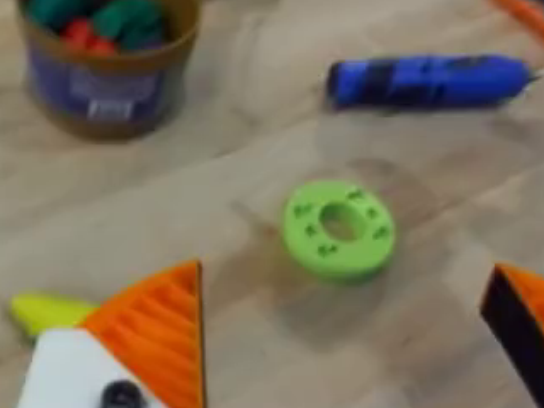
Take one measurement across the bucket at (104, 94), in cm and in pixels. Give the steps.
Actual size ≈ 12.4 cm
Edges: (24, 41), (194, 41)
Size in pixels = 194 - 24 = 170 px
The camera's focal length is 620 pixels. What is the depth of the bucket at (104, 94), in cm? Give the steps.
Depth = focal length · actual size / size in pixels = 620 · 12.4 / 170 = 45.2 cm
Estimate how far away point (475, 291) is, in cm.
49.3
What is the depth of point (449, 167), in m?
0.57
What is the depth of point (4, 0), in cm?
59.6
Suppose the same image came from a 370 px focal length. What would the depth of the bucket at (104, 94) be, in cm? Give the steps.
Depth = focal length · actual size / size in pixels = 370 · 12.4 / 170 = 27.0 cm
